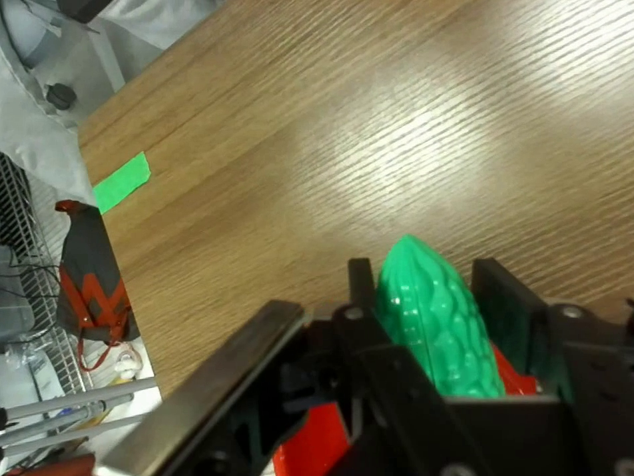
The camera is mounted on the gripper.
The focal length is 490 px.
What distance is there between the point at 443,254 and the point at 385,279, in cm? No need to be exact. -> That's roughly 12 cm.
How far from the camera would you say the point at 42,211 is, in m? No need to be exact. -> Depth: 1.34 m.
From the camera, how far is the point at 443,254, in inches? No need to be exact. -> It's roughly 10 in from the lens.
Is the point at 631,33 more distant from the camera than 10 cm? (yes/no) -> Yes
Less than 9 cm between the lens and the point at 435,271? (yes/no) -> No
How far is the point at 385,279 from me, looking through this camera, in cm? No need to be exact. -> About 16 cm from the camera.
